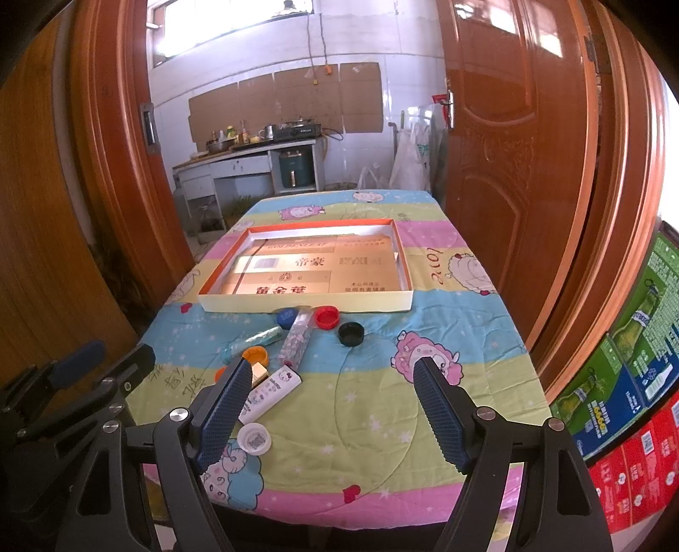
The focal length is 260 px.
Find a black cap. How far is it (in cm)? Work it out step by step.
Pixel: (350, 332)
Opposite edges: (338, 334), (364, 334)
Size in the image = 364 - 338 = 26 px
Actual size ≈ 3.0 cm
Distance from the camera = focal length · actual size / size in the image = 260 · 3.0 / 26 = 30.0 cm
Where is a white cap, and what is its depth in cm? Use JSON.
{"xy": [253, 435], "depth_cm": 20.6}
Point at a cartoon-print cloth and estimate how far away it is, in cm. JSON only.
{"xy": [354, 457], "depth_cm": 19.1}
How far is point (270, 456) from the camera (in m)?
0.194
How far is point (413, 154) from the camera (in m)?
1.369
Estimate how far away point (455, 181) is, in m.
1.006
